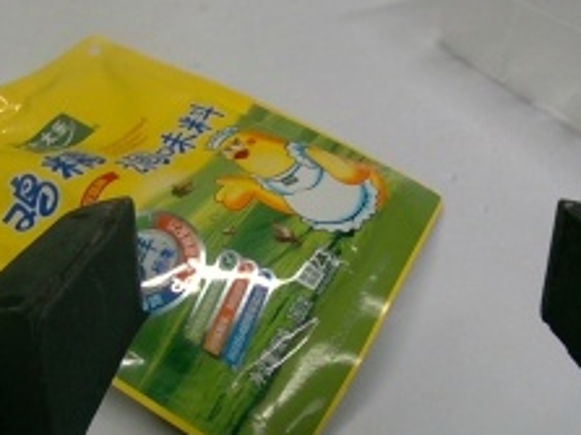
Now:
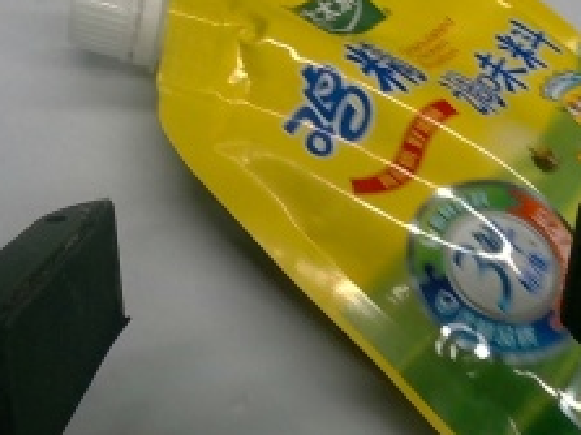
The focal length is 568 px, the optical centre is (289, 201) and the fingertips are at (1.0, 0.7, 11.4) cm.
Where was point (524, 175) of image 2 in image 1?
[161, 203]
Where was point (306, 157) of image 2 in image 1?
[14, 235]
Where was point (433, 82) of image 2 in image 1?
[110, 162]
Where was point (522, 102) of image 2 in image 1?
[186, 158]
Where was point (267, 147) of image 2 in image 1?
out of view
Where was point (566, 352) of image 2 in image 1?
[183, 302]
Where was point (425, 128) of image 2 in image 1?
[94, 193]
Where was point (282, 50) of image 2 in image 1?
out of view
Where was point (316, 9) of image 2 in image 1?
[40, 139]
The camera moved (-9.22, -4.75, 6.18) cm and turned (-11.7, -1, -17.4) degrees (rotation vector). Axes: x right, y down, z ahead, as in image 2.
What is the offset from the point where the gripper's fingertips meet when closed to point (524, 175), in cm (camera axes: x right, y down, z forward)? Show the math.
Match in image 1: (161, 203)
Lens distortion: small
With the camera's turn undone = (161, 203) rotated by (11.7, 1, 17.4) degrees = (191, 49)
Parallax in x = 191 - 524 = -333 px
Pixels from centre = 191 - 289 = -98 px
Depth = (focal length * move right - pixels from centre * move ahead) / parallax = (568 * (-9.22) - (-98) * 6.18) / (-333) = (-5236.96 - (-605.64)) / (-333) = -4631.32 / (-333) = 13.9 cm
Right of the camera = (x - centre x) * depth / focal length = (524 - 289) * 13.9 / 568 = 5.8 cm
Down from the camera = (y - centre y) * depth / focal length = (175 - 201) * 13.9 / 568 = -0.6 cm
Offset = (right, down, depth) - fingertips = (5.8, -0.6, 13.9) - (1.0, 0.7, 11.4) = (4.8, -1.3, 2.5) cm
Between the fingers? no
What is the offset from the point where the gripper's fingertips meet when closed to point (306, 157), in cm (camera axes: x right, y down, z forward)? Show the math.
Match in image 1: (14, 235)
Lens distortion: small
With the camera's turn undone = (14, 235) rotated by (11.7, 1, 17.4) degrees = (40, 36)
Parallax in x = 40 - 306 = -266 px
Pixels from centre = 40 - 289 = -249 px
Depth = (focal length * move right - pixels from centre * move ahead) / parallax = (568 * (-9.22) - (-249) * 6.18) / (-266) = (-5236.96 - (-1538.82)) / (-266) = -3698.14 / (-266) = 13.9 cm
Right of the camera = (x - centre x) * depth / focal length = (306 - 289) * 13.9 / 568 = 0.4 cm
Down from the camera = (y - centre y) * depth / focal length = (157 - 201) * 13.9 / 568 = -1.1 cm
Offset = (right, down, depth) - fingertips = (0.4, -1.1, 13.9) - (1.0, 0.7, 11.4) = (-0.6, -1.8, 2.5) cm
Between the fingers? no
